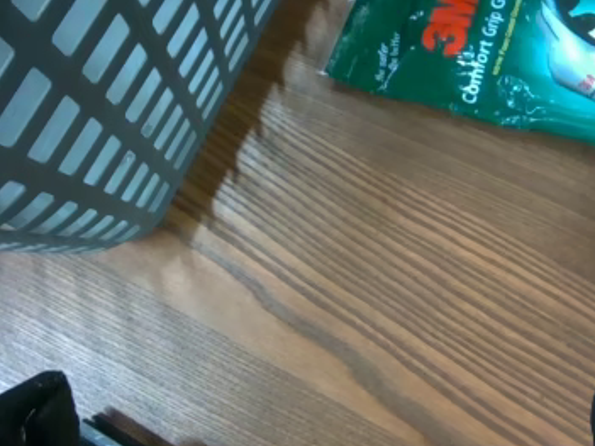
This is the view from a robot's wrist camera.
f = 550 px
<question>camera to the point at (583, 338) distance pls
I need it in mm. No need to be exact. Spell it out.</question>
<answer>three hundred forty-eight millimetres</answer>
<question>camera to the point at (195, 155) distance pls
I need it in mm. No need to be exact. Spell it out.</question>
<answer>three hundred sixty-five millimetres</answer>
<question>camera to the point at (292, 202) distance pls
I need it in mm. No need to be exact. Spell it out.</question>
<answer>three hundred eighty-eight millimetres</answer>
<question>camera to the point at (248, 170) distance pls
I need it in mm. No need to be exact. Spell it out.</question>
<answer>three hundred ninety-six millimetres</answer>
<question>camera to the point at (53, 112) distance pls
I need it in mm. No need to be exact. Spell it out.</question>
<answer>two hundred one millimetres</answer>
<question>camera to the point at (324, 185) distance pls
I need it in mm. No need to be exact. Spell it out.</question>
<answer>three hundred eighty-seven millimetres</answer>
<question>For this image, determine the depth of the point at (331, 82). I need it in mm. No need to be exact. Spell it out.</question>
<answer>four hundred two millimetres</answer>
